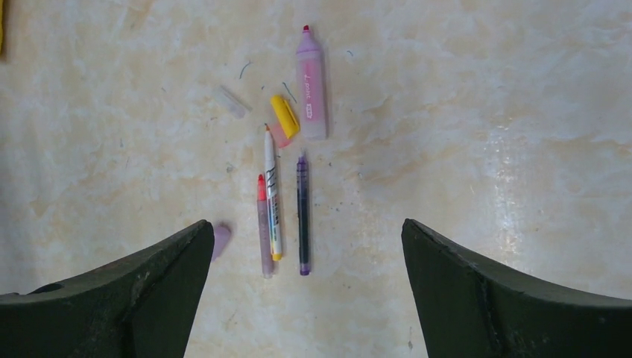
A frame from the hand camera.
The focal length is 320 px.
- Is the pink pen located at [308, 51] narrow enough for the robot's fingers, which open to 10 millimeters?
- No.
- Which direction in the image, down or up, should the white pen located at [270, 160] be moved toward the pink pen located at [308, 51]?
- Up.
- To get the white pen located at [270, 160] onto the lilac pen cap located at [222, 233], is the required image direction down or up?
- Down.
